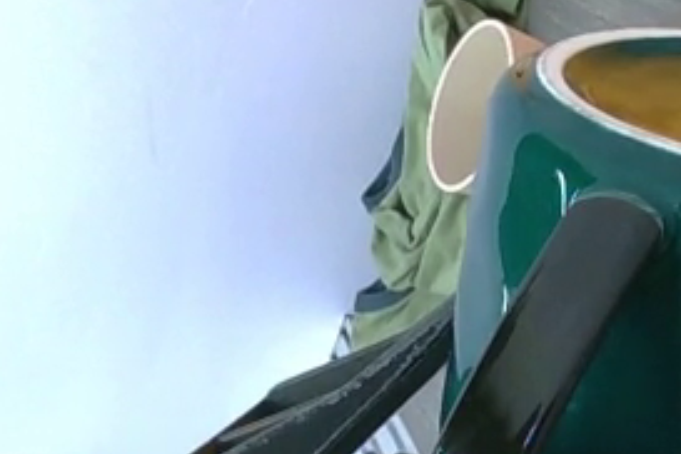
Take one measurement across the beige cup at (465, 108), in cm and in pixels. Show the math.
Actual size ≈ 8.3 cm
Opposite edges: (432, 172), (507, 29)
Apparent size = √((507 − 432)² + (172 − 29)²) = 161 px
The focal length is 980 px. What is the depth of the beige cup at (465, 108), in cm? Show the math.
Depth = focal length × actual size / apparent size = 980 × 8.3 / 161 = 50.5 cm
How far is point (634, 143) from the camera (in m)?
0.135
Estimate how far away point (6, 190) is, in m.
0.784
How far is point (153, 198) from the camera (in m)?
0.829
